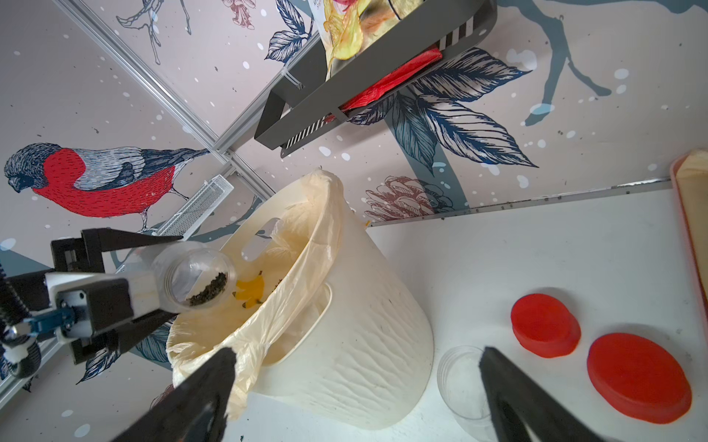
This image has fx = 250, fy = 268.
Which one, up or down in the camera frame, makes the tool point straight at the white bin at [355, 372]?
Down.
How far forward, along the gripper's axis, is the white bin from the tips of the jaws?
11.8 cm.
